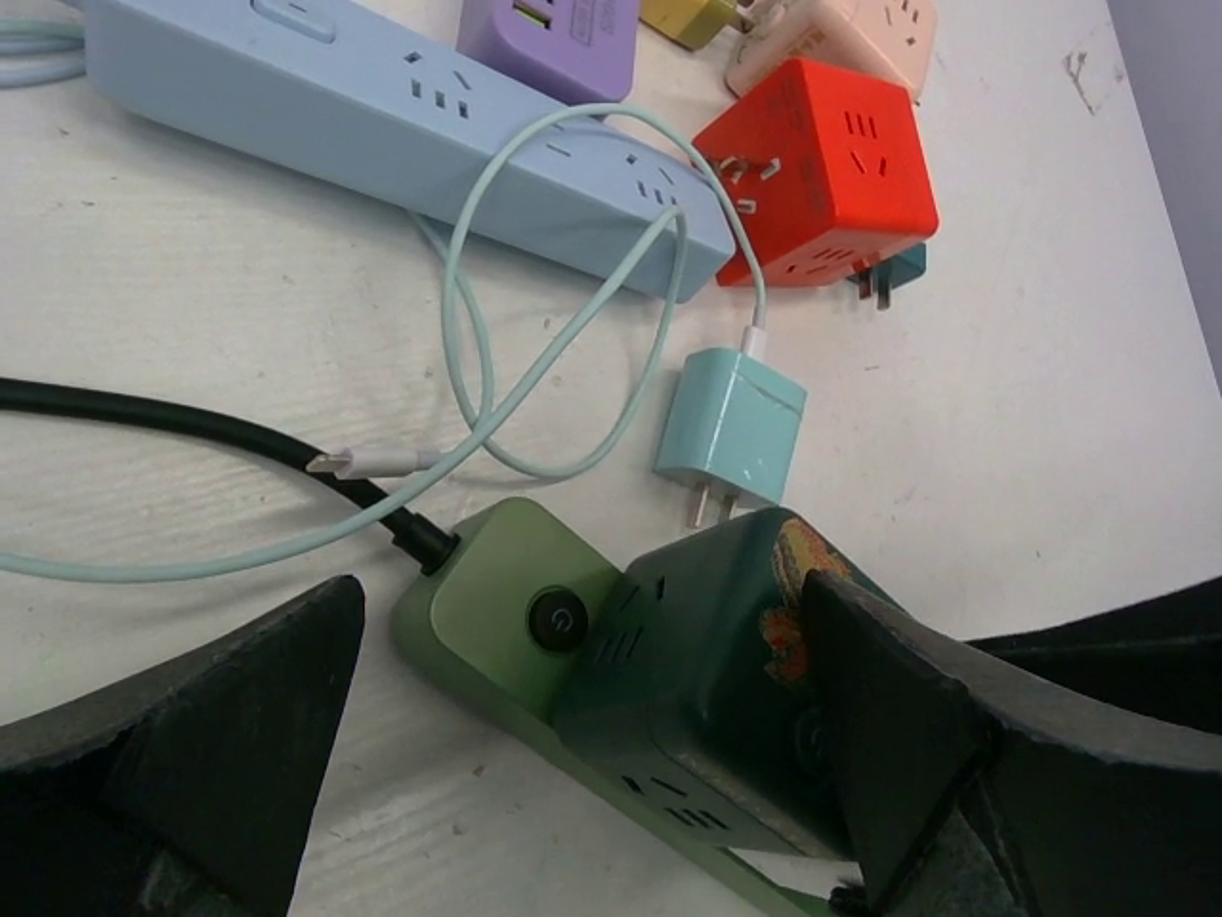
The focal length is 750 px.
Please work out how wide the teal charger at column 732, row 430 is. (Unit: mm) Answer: Approximately 43 millimetres.
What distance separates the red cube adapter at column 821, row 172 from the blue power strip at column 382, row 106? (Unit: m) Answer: Around 0.136 metres, point to point.
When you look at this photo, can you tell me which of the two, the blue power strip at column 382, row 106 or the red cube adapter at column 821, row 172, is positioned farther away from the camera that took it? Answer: The red cube adapter.
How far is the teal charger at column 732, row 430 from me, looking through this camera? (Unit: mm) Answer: Depth: 236 millimetres.
